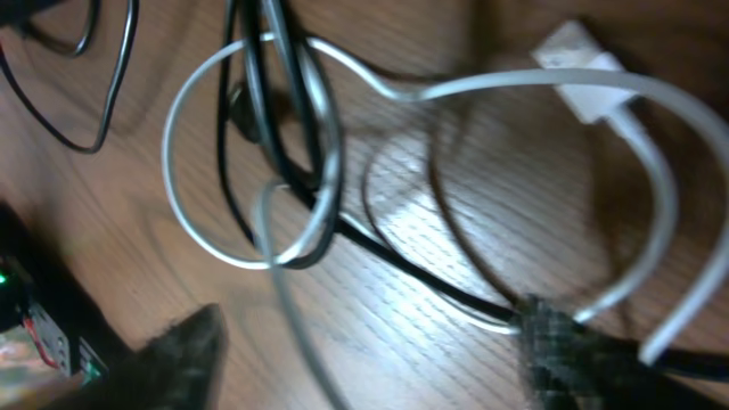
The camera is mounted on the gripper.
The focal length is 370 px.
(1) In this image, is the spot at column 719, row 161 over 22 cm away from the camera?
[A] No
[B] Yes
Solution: A
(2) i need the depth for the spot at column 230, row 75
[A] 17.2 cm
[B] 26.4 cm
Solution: A
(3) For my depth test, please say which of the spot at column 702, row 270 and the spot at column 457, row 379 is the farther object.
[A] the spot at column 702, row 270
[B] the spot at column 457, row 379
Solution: B
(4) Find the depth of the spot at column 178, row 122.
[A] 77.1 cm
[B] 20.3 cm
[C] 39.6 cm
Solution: B
